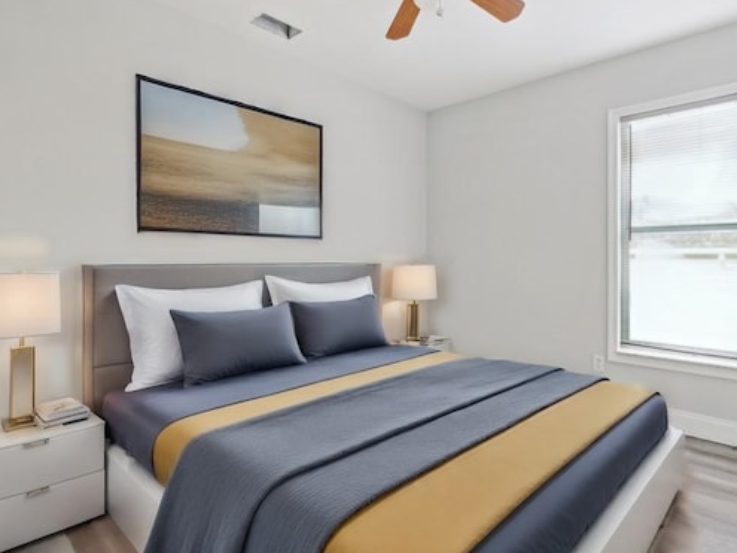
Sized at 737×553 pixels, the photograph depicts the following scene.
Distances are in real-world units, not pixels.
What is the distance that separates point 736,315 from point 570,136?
169 centimetres

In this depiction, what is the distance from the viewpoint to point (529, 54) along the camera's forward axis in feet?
10.6

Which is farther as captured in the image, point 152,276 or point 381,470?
point 152,276

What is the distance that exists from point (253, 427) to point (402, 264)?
2758mm

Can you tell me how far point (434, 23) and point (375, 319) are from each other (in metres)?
1.92

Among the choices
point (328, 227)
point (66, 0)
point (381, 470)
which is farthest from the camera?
point (328, 227)

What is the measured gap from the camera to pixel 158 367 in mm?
2407

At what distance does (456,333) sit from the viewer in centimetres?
431

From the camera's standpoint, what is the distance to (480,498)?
3.96 ft

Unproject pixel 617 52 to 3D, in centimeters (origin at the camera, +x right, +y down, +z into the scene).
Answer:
(176, -157, 316)

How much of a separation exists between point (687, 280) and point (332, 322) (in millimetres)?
2412

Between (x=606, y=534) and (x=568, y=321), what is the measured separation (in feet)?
7.81

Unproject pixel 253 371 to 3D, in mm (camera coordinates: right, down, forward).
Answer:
(-593, 501, 2504)

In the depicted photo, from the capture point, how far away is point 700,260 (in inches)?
116

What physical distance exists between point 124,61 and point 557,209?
3.01m

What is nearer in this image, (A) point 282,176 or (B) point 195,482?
(B) point 195,482

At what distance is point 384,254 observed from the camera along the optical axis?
4.14m

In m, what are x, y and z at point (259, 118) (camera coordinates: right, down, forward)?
(-0.72, -1.06, 3.22)

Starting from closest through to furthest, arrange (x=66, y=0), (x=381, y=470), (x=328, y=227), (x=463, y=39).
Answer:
(x=381, y=470) → (x=66, y=0) → (x=463, y=39) → (x=328, y=227)

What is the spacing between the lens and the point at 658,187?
313 centimetres

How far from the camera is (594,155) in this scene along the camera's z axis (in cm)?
335

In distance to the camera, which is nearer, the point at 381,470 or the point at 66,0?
the point at 381,470

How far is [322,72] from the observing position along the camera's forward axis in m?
3.61
